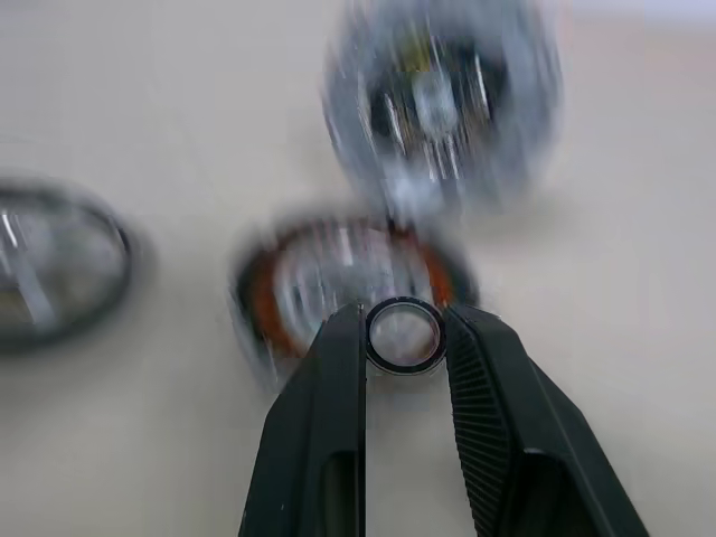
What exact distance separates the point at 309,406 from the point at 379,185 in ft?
0.46

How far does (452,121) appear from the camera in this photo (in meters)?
0.18

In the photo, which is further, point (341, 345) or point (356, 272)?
point (356, 272)

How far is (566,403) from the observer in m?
0.07

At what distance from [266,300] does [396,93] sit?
100mm

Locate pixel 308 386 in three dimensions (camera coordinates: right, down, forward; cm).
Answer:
(-0.7, 1.9, 7.2)

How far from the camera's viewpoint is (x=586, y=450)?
2.38 inches

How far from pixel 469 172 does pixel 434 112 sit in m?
0.03

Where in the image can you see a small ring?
(403, 335)

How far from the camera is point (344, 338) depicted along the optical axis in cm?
7.6

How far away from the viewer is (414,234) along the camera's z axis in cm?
17.8

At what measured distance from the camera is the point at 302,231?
178 millimetres

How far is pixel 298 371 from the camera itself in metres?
0.08

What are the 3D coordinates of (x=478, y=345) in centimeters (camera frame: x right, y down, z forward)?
(2.1, 1.3, 7.5)

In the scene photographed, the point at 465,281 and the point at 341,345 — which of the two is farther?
the point at 465,281

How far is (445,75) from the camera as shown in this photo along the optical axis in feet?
0.57

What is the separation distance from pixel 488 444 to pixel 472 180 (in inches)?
5.23
